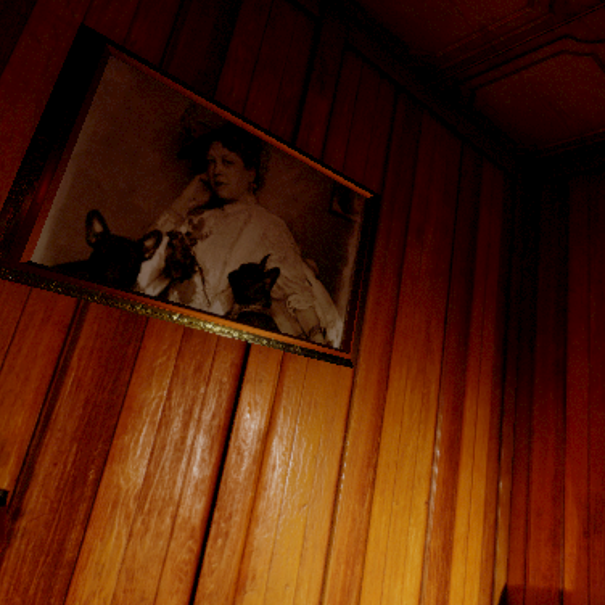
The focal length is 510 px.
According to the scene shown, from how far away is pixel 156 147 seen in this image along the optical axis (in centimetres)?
137

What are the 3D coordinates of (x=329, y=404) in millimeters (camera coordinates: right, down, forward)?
(95, 316, 1685)

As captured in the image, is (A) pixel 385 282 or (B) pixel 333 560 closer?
(B) pixel 333 560

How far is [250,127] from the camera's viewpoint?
1.53 m

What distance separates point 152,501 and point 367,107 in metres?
1.45

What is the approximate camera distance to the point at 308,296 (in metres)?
1.64

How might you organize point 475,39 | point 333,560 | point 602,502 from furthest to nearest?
point 602,502
point 475,39
point 333,560

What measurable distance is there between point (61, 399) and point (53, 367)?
7 cm

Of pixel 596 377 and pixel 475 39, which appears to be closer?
pixel 475 39

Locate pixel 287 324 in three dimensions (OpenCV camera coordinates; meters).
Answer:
(-0.04, 0.06, 1.59)

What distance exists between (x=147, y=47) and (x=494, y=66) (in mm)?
1336

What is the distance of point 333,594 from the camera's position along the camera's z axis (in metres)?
1.65

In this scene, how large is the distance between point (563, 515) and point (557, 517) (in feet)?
0.09

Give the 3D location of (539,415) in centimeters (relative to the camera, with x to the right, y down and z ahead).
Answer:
(106, 50, 223)

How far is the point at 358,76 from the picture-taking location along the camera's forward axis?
1.86 meters

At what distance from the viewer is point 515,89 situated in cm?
202

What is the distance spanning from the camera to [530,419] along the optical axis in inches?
89.2

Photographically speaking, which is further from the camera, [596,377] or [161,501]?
[596,377]

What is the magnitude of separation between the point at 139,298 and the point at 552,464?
71.1 inches

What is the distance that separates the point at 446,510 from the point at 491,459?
1.15 feet

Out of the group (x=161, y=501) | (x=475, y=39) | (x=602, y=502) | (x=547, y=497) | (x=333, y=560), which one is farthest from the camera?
(x=547, y=497)

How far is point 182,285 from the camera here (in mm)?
1401

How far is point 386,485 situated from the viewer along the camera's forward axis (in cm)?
182
